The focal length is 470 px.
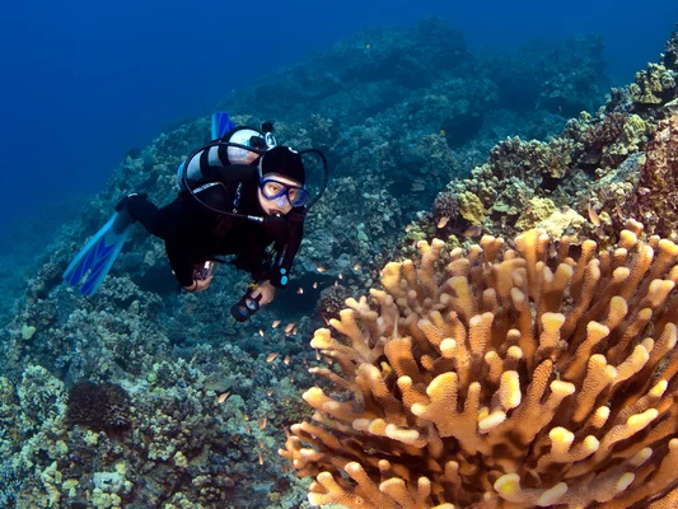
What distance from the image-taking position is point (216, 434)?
6.21m

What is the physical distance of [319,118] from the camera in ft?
56.9

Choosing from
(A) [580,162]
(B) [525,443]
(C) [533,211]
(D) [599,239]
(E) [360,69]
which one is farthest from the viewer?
(E) [360,69]

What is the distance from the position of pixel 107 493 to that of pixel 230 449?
142 centimetres

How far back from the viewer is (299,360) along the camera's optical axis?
28.7 feet

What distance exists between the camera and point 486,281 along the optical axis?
2.48 meters

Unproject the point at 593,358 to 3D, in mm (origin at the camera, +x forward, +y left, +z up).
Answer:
(1695, -929, -378)

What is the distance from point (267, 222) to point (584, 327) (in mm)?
2851

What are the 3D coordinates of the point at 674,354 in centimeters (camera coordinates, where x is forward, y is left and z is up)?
(194, -141, -42)

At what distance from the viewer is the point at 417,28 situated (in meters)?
32.0

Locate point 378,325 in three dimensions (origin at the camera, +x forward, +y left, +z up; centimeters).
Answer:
(253, -21, -38)

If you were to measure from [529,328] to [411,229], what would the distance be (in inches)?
183

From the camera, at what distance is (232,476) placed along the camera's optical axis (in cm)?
568

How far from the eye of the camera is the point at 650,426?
6.18 feet

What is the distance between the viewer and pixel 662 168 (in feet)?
10.3

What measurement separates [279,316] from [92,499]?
18.7 feet

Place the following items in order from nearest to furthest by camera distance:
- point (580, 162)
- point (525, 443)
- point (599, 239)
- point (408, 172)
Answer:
point (525, 443), point (599, 239), point (580, 162), point (408, 172)

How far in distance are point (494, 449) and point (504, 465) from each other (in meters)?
0.07

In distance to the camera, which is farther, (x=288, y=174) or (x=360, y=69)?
(x=360, y=69)

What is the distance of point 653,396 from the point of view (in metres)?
1.78

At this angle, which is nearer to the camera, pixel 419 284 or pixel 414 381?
pixel 414 381

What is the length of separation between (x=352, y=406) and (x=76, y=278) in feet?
18.5

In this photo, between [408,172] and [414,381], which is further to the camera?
[408,172]
